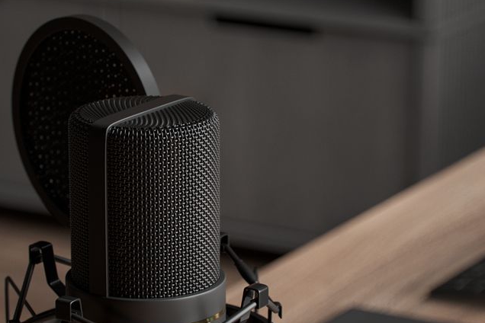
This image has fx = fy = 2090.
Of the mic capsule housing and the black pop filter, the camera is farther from the black pop filter.
